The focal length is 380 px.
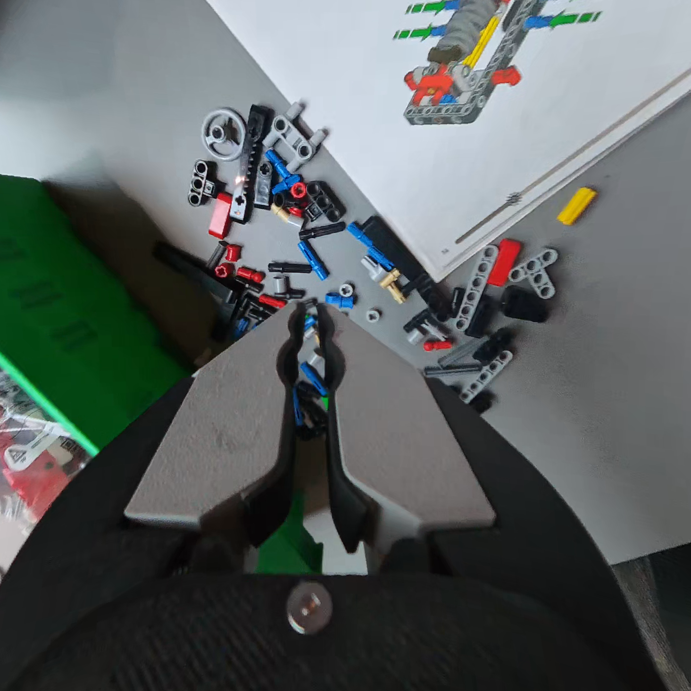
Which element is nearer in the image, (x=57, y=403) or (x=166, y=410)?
(x=166, y=410)

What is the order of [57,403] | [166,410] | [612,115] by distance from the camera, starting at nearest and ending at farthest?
1. [166,410]
2. [57,403]
3. [612,115]

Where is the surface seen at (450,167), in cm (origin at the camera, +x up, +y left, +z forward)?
(8.6, -5.0, 18.8)

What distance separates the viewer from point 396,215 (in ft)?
0.649

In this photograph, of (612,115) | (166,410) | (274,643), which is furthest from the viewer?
(612,115)

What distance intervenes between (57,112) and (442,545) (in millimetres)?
258

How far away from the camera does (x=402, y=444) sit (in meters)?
0.080

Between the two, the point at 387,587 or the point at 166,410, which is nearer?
the point at 387,587

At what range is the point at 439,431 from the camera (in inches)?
3.26

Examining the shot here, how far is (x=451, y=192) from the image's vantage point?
19.2cm

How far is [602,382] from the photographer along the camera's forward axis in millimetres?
230

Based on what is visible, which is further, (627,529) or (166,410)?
(627,529)

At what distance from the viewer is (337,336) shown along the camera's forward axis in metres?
0.111

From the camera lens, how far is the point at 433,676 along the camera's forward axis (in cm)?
4.5

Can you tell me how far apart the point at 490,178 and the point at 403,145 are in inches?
1.75

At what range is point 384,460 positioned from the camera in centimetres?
7.5

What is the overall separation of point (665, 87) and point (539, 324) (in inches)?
4.39

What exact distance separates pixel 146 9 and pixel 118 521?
22.1cm

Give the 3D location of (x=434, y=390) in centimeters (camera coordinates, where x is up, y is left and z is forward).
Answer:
(-1.1, -2.1, 9.4)

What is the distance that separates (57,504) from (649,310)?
260mm

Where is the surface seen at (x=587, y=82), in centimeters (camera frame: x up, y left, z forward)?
(11.3, -10.3, 17.2)

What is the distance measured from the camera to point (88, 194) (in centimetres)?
20.1

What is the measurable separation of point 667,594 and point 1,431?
0.473 m
